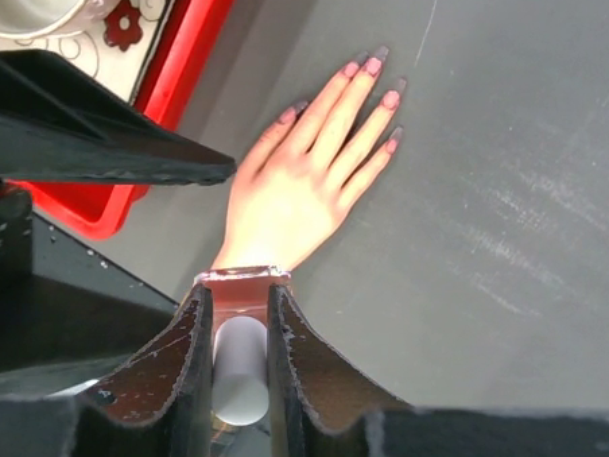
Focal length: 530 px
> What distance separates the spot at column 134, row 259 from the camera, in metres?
Maybe 0.460 metres.
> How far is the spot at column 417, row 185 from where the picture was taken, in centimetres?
Maybe 39.4 centimetres.
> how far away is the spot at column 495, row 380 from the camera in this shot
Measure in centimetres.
It's about 41.9 centimetres away.
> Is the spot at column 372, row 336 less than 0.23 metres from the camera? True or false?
false
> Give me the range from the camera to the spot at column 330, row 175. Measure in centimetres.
Approximately 37.7 centimetres.
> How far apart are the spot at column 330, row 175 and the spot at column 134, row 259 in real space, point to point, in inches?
7.9 inches
